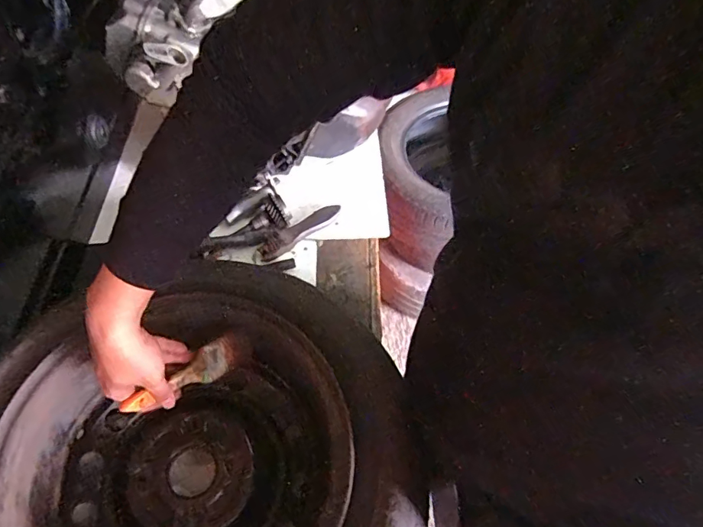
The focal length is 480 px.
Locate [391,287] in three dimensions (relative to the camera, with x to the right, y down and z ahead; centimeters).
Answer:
(11.9, 7.8, 148.5)

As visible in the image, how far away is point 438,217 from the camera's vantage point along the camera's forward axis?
116.8 centimetres

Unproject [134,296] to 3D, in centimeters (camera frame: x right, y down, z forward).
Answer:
(-19.2, 3.0, 40.5)

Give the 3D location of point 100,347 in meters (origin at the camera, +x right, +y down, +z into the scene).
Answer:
(-0.230, 0.077, 0.414)

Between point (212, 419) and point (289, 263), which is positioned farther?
point (289, 263)

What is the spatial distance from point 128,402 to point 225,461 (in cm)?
16.6

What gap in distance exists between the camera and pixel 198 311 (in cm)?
59.0

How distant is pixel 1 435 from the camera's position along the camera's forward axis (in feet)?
1.52

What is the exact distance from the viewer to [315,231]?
2.920 feet

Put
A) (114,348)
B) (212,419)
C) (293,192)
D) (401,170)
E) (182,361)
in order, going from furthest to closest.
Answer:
(401,170)
(293,192)
(212,419)
(182,361)
(114,348)

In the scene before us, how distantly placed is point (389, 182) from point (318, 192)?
0.35 meters

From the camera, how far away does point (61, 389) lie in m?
0.53

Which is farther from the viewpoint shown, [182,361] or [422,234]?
[422,234]

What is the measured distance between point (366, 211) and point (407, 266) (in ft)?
1.71

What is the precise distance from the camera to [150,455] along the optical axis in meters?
0.56

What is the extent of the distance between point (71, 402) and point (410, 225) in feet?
2.93

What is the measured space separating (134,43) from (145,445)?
617 mm

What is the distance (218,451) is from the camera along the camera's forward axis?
577 millimetres

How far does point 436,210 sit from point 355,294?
1.394 ft

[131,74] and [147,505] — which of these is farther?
[131,74]

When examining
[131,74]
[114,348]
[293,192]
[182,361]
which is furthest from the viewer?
[293,192]

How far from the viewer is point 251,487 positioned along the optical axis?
1.825ft

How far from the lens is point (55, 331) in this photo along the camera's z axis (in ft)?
1.89
